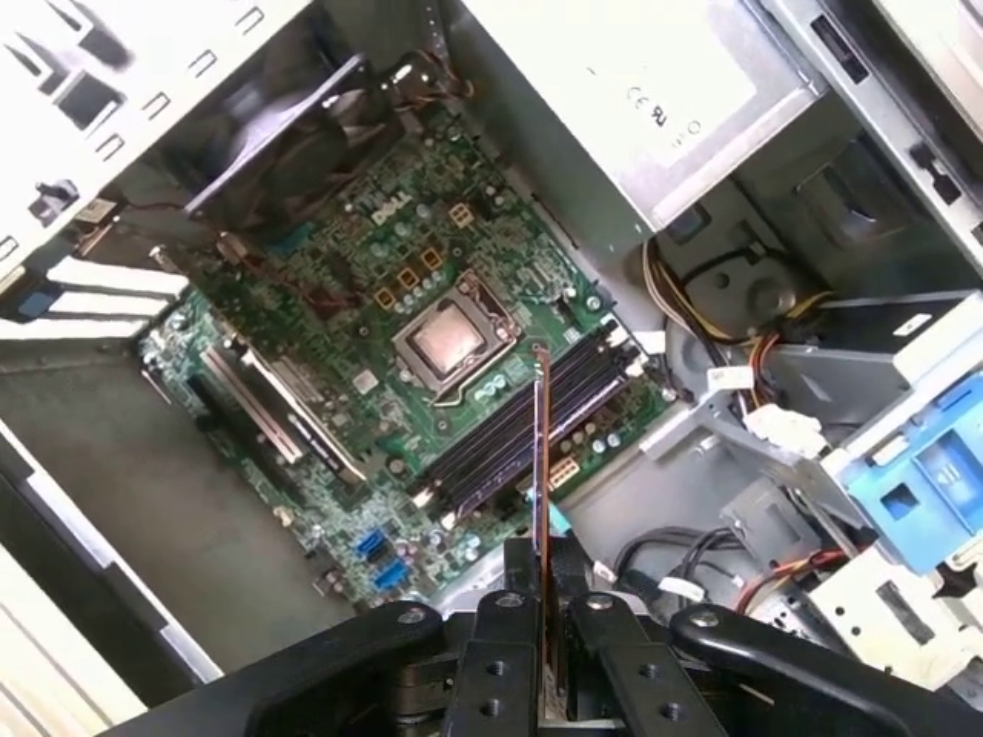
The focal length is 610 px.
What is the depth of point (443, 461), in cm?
37.1
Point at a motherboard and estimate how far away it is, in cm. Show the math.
Pixel: (354, 361)
Endpoints: (245, 473), (549, 231)
Size in the image = sqrt((549 - 245)^2 + (473 - 231)^2) = 389 px
Physical size ≈ 24.1 cm
Distance = focal length * physical size / size in the image = 610 * 24.1 / 389 = 37.8 cm
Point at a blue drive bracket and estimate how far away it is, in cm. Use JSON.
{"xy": [923, 498], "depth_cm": 21.6}
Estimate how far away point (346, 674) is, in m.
0.095
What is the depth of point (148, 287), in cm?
33.6
